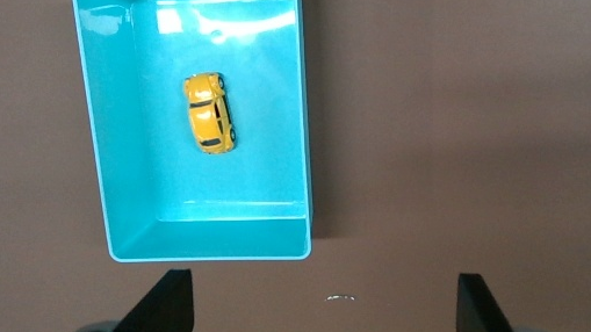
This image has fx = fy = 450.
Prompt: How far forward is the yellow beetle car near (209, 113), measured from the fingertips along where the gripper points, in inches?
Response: 16.0 inches.

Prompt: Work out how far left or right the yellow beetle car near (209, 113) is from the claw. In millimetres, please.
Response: 172 millimetres left.

